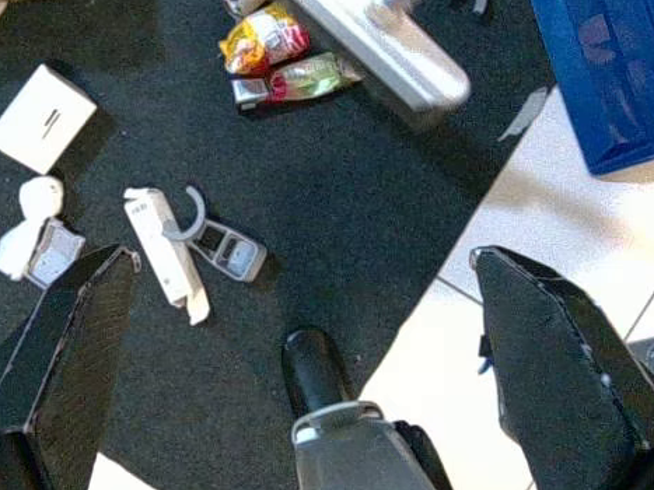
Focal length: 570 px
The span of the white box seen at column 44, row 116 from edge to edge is 10.7 cm.
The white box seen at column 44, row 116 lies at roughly 62.7 cm from the camera.
